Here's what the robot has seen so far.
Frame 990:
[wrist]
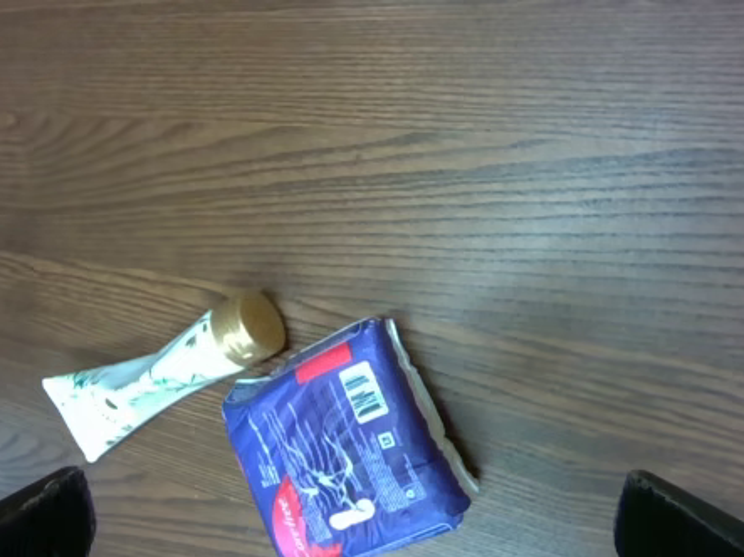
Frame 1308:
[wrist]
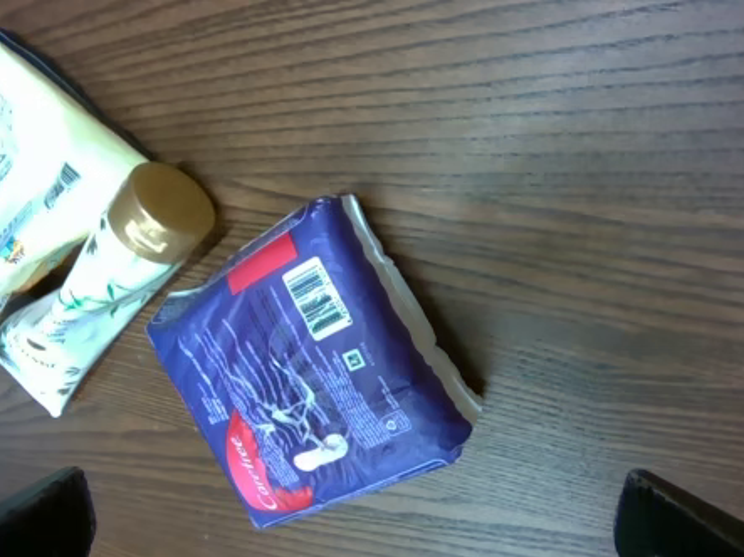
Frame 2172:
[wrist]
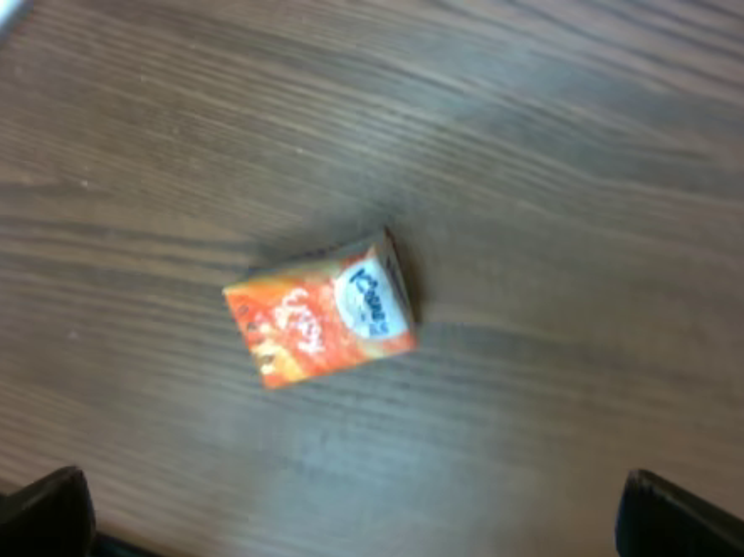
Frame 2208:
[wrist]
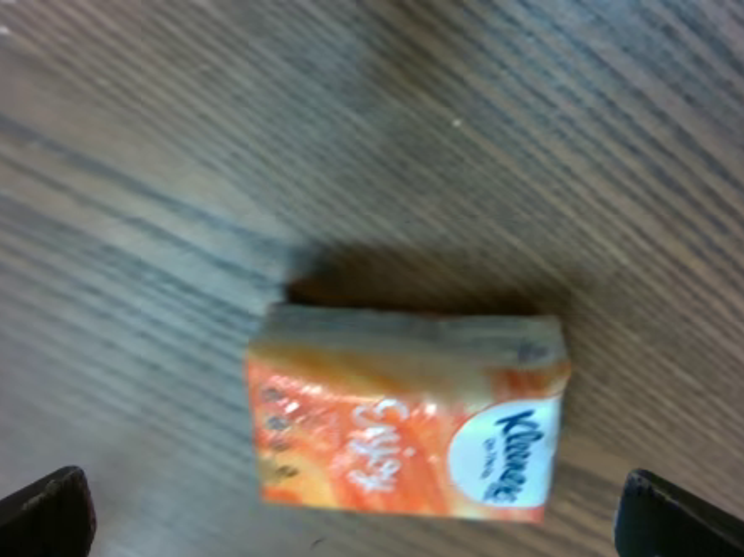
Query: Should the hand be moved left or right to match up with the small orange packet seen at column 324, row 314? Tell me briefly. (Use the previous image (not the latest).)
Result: Pretty sure it's left.
